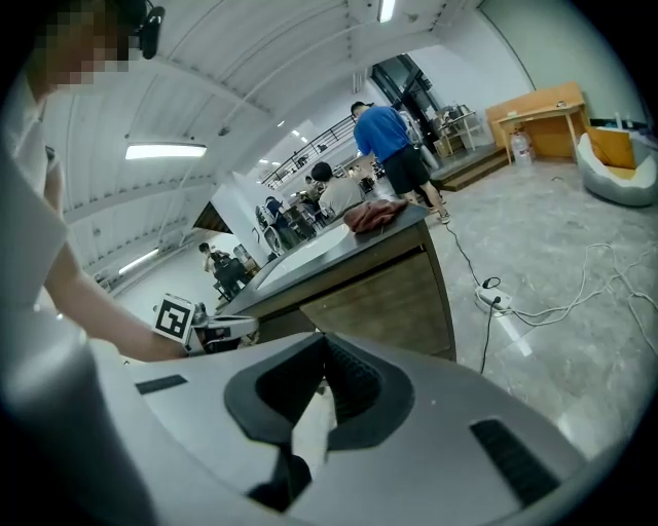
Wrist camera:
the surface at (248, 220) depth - 3.788 meters
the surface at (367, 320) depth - 0.429 meters
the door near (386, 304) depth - 0.394 meters
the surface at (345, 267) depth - 0.353 meters
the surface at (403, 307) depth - 0.393 meters
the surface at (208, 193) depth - 3.097 meters
